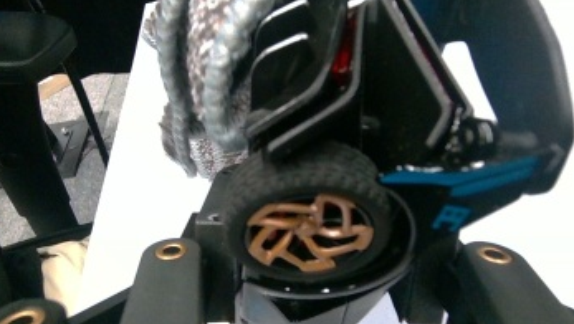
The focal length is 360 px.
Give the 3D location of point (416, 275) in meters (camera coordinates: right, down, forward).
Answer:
(0.026, 0.023, 0.074)

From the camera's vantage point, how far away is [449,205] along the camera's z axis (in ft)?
0.201

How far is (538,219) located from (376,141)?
0.167 metres

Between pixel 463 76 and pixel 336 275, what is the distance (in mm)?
251

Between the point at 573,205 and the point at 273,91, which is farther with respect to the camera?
the point at 573,205

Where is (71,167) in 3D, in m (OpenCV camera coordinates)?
(-0.723, 0.020, 1.177)

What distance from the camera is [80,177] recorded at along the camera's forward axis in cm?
116.6

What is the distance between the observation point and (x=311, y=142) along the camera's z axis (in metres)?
0.063

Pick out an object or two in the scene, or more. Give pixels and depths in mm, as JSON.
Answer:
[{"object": "sock", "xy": [200, 66], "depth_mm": 83}]

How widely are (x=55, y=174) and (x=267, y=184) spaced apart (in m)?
0.475

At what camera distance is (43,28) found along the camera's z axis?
0.314 m

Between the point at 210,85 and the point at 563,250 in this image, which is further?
the point at 563,250

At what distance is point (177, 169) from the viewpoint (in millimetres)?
228

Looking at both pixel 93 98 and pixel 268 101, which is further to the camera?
pixel 93 98

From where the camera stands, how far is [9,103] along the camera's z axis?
1.133ft

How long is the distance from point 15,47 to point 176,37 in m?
0.296

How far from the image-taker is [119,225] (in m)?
0.201

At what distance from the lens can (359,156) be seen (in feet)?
0.201
